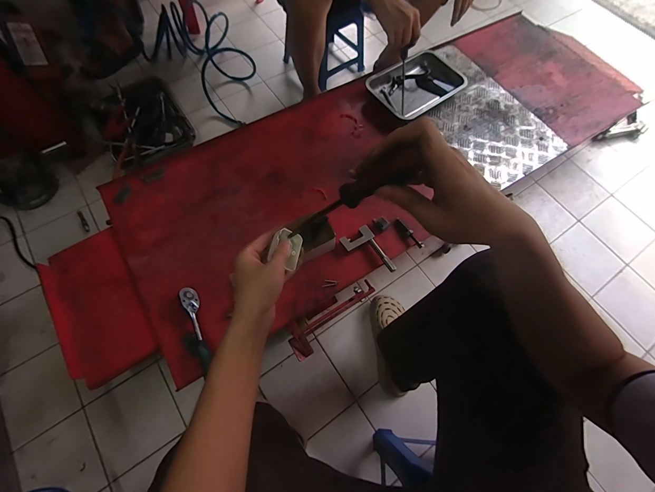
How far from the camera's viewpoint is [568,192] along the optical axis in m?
1.078

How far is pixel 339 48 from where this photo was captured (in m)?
1.304

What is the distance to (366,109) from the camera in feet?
3.129

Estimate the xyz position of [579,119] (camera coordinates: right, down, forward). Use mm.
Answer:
(827, -414, 972)

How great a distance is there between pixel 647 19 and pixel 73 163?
2696mm

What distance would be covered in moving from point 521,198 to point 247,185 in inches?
37.78

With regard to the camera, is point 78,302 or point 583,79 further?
point 583,79

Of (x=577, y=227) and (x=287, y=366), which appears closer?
(x=287, y=366)

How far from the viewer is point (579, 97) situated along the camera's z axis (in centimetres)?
100.5

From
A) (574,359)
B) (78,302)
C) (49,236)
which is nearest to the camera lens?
(574,359)

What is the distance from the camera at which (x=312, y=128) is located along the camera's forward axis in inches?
36.36

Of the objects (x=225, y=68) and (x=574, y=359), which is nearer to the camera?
(x=574, y=359)

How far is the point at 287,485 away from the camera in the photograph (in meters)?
0.428

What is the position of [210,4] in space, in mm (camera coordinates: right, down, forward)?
(-536, -1102, 1355)

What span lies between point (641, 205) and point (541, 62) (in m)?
0.616

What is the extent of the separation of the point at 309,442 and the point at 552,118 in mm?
1227

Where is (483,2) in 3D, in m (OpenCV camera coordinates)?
(0.752, -1.174, 1.431)

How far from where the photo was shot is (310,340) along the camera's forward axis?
0.848 meters

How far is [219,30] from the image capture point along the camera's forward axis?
129.2 cm

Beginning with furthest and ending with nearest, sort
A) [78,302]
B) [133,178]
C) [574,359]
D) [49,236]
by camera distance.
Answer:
[49,236], [133,178], [78,302], [574,359]

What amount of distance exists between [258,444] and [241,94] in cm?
119.9

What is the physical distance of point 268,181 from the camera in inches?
32.38

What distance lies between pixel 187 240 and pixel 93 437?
1.769ft
